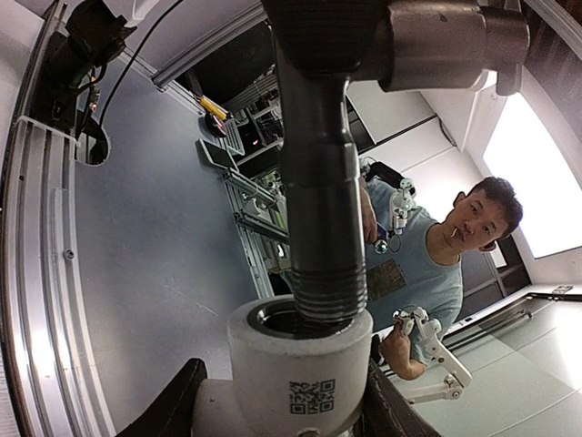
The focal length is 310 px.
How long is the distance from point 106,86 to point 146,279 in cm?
35.1

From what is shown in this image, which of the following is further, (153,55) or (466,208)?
(466,208)

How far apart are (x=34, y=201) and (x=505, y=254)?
4.940m

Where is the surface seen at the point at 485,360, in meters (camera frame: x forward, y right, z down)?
(2.056, 1.731, 1.260)

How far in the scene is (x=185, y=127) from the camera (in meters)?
0.692

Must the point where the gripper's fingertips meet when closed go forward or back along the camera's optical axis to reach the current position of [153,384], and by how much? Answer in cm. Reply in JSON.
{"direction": "forward", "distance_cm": 21.5}

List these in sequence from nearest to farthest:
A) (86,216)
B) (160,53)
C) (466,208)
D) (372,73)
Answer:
(372,73), (86,216), (160,53), (466,208)

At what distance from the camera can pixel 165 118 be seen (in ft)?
2.035

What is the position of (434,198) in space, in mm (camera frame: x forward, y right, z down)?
(4158, 2210, -224)

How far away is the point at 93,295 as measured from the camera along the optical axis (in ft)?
0.971

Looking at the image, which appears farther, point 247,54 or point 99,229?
point 247,54

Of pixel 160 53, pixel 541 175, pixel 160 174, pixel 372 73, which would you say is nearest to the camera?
pixel 372 73

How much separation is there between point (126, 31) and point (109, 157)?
7.45 inches

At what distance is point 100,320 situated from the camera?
0.949 feet

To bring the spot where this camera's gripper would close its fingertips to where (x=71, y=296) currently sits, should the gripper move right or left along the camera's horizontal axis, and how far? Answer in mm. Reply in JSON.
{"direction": "left", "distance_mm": 224}

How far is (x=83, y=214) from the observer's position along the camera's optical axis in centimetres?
33.2

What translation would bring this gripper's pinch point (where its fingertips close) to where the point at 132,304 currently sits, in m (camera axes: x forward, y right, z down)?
(0.251, -0.188, 0.062)

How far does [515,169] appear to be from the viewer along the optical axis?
2.770m

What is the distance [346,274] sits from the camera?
0.227 feet

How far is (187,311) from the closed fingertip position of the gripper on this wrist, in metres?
0.381

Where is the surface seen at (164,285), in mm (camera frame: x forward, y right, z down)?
(413, -169, 103)

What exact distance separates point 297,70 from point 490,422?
1.904m

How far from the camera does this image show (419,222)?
925 mm

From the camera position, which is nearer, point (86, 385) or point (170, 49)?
point (86, 385)

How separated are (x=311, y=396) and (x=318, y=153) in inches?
2.12

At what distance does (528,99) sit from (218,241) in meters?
3.027

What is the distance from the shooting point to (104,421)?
0.735 feet
